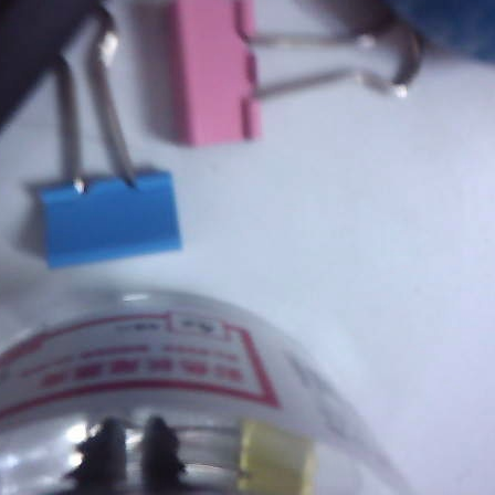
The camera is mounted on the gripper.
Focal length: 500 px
(1) Can you tell me if the pink clip located at (210, 71) is right or left of the blue clip located at (113, 217) in this shot?
(A) left (B) right
Solution: B
(2) When the pink clip located at (210, 71) is moved to the blue clip located at (113, 217), is the motion up or down in the image?
(A) down (B) up
Solution: A
(3) would the gripper's fingertips end up beyond the blue clip located at (113, 217) after going 32 millimeters forward?
(A) No (B) Yes
Solution: B
